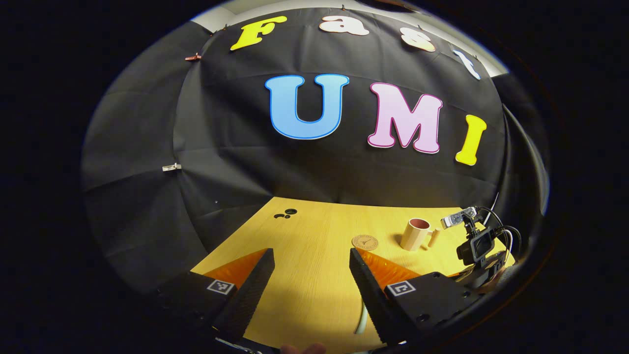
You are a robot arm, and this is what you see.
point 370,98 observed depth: 502 mm
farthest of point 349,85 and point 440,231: Point 349,85
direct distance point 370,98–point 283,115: 350 mm
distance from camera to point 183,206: 511 mm
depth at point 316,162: 661 mm
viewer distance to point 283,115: 564 mm
